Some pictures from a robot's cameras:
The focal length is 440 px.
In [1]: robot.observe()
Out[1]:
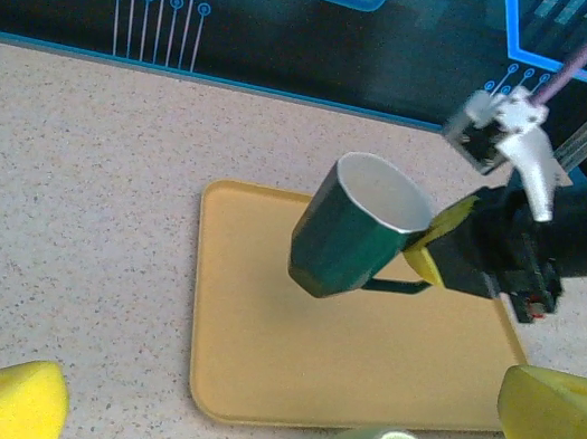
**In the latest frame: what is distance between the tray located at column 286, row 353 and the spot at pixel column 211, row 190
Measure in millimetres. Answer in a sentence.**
It's about 202 mm.

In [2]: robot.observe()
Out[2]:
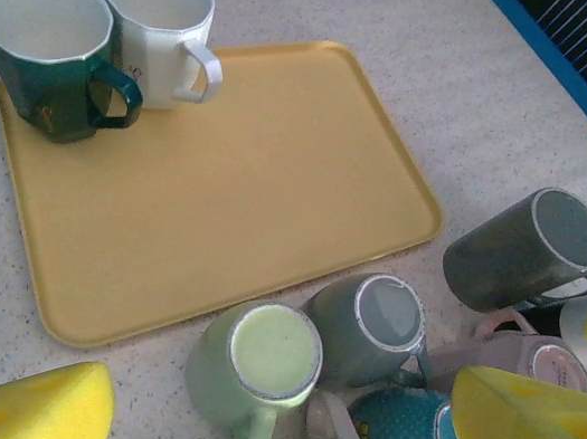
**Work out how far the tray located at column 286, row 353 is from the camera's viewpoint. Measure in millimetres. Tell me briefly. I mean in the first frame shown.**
Around 404 mm.

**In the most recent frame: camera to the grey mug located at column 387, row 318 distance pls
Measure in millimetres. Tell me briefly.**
282 mm, roughly.

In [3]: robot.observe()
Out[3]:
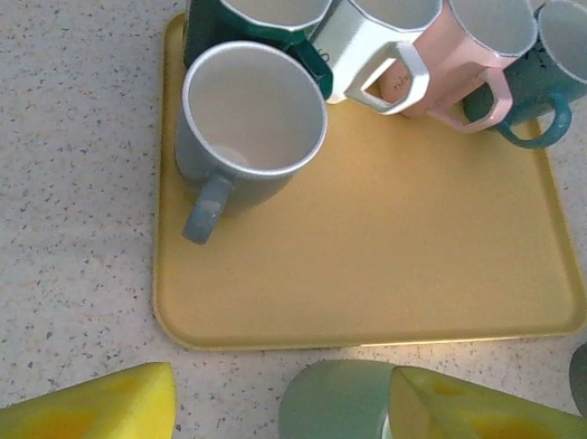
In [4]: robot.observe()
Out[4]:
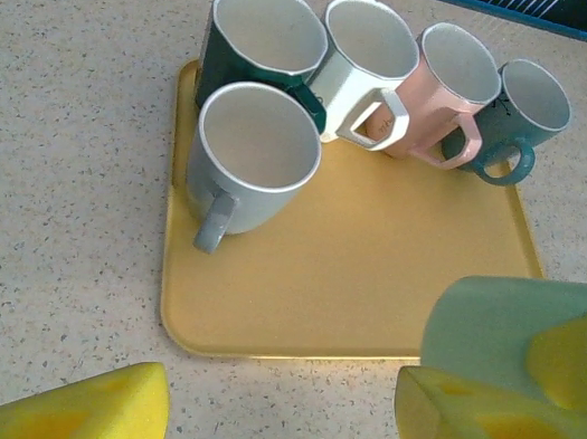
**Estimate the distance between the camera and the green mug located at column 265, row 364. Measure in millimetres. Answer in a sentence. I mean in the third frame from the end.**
Its depth is about 244 mm.

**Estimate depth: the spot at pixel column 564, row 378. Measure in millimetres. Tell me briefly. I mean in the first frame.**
About 83 mm from the camera.

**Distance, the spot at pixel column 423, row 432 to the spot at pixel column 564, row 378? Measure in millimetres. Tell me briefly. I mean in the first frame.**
Estimated: 373 mm.

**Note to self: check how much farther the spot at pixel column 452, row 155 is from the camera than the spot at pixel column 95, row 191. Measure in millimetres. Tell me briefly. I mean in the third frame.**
By about 124 mm.

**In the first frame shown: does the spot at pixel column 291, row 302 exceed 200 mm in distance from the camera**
yes

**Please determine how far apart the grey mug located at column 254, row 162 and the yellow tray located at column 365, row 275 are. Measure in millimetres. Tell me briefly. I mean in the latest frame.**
Around 155 mm.

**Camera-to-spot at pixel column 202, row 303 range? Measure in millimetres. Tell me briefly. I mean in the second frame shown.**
Roughly 348 mm from the viewpoint.

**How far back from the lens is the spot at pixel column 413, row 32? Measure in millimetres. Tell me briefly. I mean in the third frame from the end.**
607 mm, roughly.

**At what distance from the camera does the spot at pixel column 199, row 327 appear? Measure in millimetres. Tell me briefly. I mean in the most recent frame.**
307 mm, roughly.

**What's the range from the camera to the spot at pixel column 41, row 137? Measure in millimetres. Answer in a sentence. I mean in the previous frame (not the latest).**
I'd estimate 288 mm.

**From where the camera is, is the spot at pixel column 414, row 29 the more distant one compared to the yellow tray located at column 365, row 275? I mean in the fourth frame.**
yes

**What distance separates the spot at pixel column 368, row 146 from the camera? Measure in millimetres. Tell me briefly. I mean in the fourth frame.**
Depth: 361 mm.

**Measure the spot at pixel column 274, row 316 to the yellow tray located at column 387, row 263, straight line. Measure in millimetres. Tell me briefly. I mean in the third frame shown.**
Around 106 mm, point to point.

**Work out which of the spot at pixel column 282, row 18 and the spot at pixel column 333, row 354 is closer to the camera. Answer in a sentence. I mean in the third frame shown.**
The spot at pixel column 282, row 18 is in front.

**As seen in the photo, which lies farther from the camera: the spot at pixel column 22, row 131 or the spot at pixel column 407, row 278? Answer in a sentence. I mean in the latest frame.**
The spot at pixel column 407, row 278 is more distant.

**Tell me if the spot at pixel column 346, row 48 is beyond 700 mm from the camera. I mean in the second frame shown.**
no

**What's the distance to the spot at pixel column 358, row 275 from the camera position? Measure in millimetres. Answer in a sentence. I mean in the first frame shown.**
I'd estimate 335 mm.

